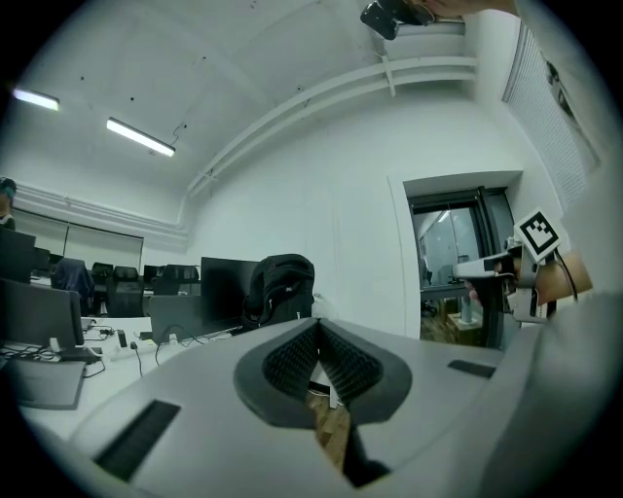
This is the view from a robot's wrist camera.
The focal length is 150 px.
Prompt: Find the backpack and give the pixel.
Response: 283,283

